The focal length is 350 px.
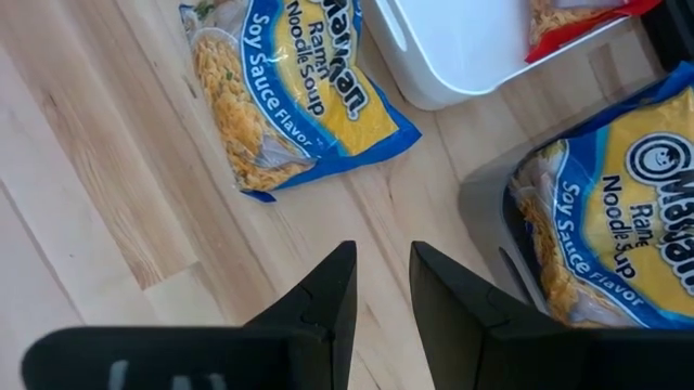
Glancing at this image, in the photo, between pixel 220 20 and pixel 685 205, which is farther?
pixel 220 20

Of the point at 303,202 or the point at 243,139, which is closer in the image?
the point at 243,139

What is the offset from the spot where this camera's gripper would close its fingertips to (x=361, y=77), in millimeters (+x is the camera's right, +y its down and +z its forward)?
(-4, -80, 69)

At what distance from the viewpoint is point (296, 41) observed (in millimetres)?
188

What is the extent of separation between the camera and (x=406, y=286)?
247 millimetres

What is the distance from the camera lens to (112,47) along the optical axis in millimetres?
231

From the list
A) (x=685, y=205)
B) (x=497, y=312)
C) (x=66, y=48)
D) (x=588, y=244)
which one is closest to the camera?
(x=497, y=312)

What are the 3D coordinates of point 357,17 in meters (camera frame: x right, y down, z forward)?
(0.004, -0.094, 0.181)

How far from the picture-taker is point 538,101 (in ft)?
0.82

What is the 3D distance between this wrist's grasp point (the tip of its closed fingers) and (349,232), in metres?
0.14

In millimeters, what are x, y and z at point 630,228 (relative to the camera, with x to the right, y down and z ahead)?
(139, 16, 170)

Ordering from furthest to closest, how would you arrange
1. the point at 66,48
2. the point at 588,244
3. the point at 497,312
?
the point at 66,48
the point at 588,244
the point at 497,312

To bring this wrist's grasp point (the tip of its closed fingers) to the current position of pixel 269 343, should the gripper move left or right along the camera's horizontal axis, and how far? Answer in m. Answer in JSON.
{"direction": "left", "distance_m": 0.018}

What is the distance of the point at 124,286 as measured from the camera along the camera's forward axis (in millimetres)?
235

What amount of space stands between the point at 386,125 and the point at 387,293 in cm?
12.3

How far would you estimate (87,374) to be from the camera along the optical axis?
0.115ft

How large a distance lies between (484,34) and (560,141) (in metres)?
0.10

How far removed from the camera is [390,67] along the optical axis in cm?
23.5

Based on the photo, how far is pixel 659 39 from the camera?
248mm

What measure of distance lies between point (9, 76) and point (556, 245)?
1.175 ft

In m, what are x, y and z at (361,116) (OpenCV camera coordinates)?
(0.006, -0.042, 0.184)

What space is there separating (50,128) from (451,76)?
27.4 centimetres

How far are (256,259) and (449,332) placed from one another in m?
0.19

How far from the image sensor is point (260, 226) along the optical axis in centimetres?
24.0

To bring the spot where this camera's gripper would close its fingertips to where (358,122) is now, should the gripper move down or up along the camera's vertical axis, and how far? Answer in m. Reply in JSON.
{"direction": "up", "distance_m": 0.058}

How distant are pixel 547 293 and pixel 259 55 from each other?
214mm

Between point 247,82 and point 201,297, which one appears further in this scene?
point 201,297
